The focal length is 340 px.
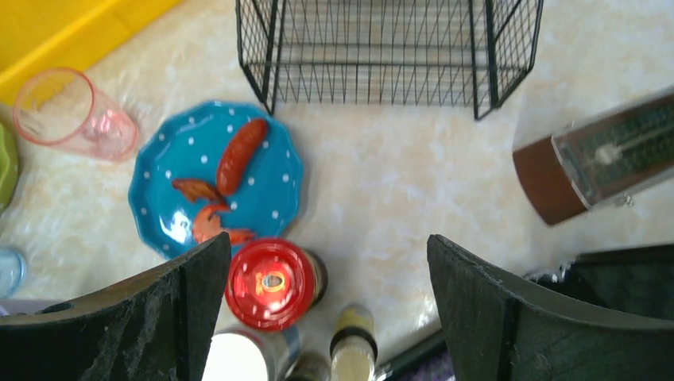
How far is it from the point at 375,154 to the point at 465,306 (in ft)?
1.014

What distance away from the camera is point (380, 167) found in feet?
1.313

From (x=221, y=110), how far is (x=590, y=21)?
471 millimetres

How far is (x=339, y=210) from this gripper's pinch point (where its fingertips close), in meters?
0.243

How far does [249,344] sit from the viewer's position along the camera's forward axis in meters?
0.223

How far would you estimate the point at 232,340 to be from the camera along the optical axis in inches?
8.80

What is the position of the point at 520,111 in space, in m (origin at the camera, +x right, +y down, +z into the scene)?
(0.219, -0.097, 0.406)

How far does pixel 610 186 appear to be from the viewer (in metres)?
0.296

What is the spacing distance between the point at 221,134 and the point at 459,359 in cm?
36.9

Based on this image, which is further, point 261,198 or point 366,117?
point 366,117

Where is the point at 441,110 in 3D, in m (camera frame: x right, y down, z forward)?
(0.125, -0.099, 0.411)

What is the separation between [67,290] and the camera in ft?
1.273

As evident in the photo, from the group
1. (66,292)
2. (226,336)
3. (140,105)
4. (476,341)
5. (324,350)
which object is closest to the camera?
(476,341)

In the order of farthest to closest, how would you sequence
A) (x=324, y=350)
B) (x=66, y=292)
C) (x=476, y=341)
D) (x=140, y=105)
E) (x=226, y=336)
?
(x=140, y=105) > (x=66, y=292) > (x=324, y=350) > (x=226, y=336) > (x=476, y=341)

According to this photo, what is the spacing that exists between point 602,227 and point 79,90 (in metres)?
0.597

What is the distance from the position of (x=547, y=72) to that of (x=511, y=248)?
0.221 m

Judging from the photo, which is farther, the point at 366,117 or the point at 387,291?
the point at 366,117

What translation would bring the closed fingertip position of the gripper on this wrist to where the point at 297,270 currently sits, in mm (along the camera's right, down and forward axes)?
(-24, 35, 96)

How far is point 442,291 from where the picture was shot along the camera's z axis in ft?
0.417

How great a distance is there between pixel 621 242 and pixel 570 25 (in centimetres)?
27.2

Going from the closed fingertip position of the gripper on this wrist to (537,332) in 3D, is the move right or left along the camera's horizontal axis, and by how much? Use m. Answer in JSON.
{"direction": "right", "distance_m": 0.044}

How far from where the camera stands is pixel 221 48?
44.6 cm

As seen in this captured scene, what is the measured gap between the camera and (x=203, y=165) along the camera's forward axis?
0.402 m

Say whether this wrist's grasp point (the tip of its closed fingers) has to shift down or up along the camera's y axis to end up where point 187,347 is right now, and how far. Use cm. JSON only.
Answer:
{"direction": "down", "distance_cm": 2.6}

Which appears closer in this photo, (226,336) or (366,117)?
(226,336)

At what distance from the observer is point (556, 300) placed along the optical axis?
7.9 cm

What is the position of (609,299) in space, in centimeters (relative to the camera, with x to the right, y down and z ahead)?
(23.9, 9.4, 29.9)
